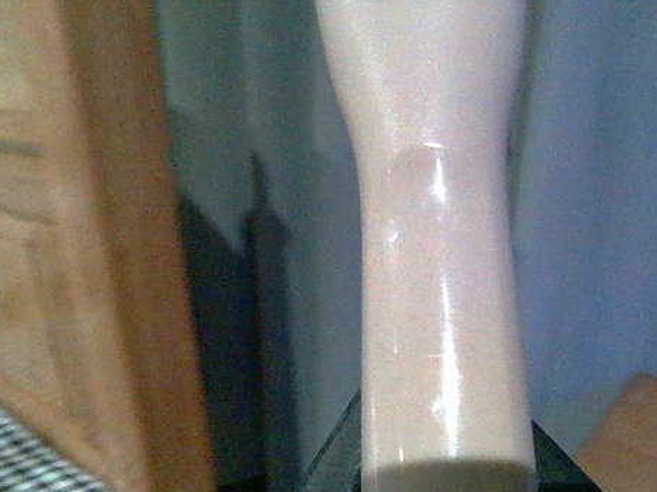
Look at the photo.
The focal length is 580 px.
How far off is the surface at (x=394, y=402) from whoever took this picture (inches)? Roughly is fine.
Answer:
3 in.
Checking: how far is the surface at (x=509, y=309) from my camera right now (inches)? Roughly is fine.
Answer:
3 in.
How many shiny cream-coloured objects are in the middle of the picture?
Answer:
There is one shiny cream-coloured object.
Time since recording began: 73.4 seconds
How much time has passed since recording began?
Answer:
73.4 seconds have passed since recording began.
Tell me how far into the scene the spot at (x=433, y=217) sits, measured from the camera. [inches] Roughly is fine.
Answer:
3 in.
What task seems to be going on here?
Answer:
Unclear, perhaps handling a pale, shiny object
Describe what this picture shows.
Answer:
A blurry close-up of a shiny, pale, smooth object that narrows in the middle, with a wooden panel on the left and a bluish-grey surface with shadows behind it.
Which one's nearer, the surface at (x=443, y=434) or the surface at (x=504, y=112)?
Answer:
The surface at (x=443, y=434).
